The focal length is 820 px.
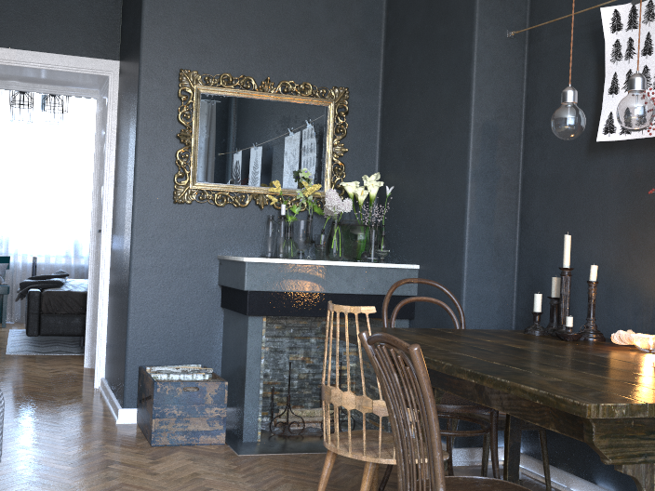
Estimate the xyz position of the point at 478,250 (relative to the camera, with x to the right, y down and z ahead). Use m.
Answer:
(0.75, 0.03, 4.14)

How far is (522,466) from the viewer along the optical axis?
4053 mm

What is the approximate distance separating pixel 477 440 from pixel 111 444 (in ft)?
6.03

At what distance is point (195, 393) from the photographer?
4.16 metres

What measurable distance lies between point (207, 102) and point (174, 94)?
0.65ft

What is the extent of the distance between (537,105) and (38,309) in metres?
4.85

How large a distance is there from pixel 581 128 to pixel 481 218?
1417mm

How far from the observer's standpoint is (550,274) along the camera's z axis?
3.96m

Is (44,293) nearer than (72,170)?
Yes

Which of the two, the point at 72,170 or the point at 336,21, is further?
the point at 72,170

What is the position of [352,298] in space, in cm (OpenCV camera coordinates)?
(13, 28, 447)

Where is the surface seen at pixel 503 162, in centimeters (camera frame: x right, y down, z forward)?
(88, -42, 419)

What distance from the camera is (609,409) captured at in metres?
1.77

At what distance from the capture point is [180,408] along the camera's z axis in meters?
4.13

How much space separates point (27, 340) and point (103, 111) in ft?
9.09

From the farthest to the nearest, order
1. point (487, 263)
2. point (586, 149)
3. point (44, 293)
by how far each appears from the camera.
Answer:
point (44, 293) > point (487, 263) > point (586, 149)

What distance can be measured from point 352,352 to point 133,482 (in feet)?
6.22

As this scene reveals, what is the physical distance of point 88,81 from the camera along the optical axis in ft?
20.3

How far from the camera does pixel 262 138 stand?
16.0ft

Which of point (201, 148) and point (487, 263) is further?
point (201, 148)

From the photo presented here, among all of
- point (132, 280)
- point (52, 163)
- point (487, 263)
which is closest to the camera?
point (487, 263)

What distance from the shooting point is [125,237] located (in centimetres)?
489

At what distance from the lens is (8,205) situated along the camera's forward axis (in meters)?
9.64
